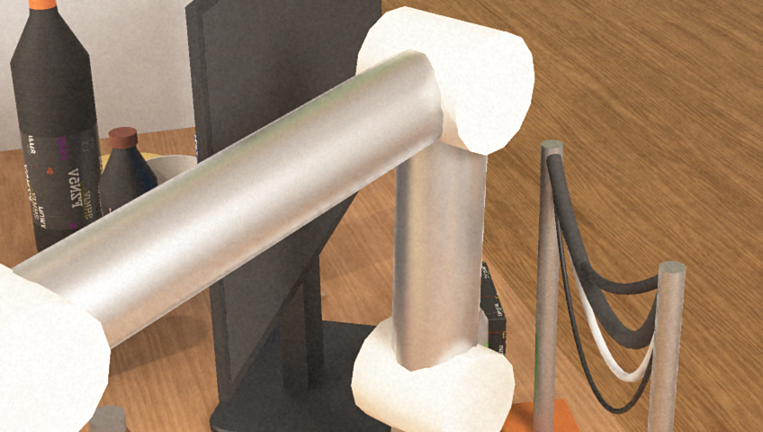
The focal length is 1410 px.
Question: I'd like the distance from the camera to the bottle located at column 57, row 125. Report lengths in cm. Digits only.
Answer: 157

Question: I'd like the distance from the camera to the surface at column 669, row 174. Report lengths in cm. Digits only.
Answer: 352

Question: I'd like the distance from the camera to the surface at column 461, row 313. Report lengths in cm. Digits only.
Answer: 106

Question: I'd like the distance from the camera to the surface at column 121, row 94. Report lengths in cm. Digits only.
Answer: 197

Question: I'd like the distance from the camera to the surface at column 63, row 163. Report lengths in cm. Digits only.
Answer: 159

